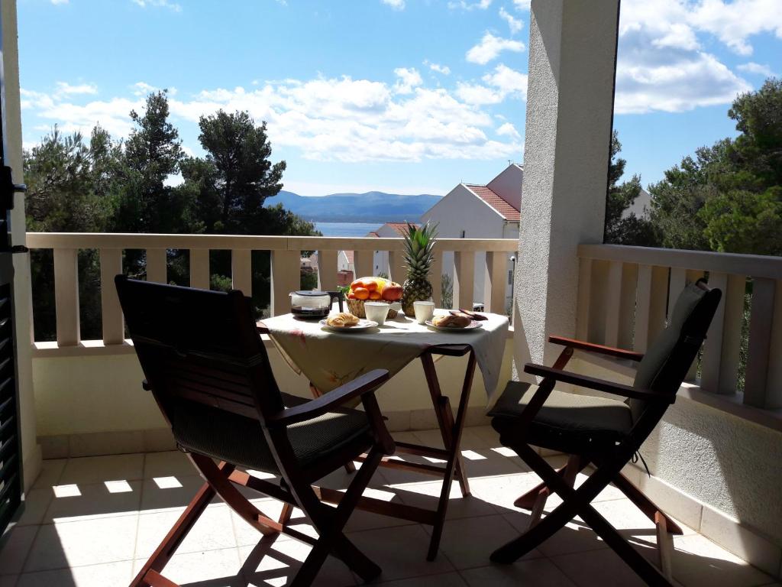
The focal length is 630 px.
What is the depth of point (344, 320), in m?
2.34
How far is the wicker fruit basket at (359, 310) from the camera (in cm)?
256.4
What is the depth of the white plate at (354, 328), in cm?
234.0
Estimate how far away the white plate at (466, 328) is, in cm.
240.3
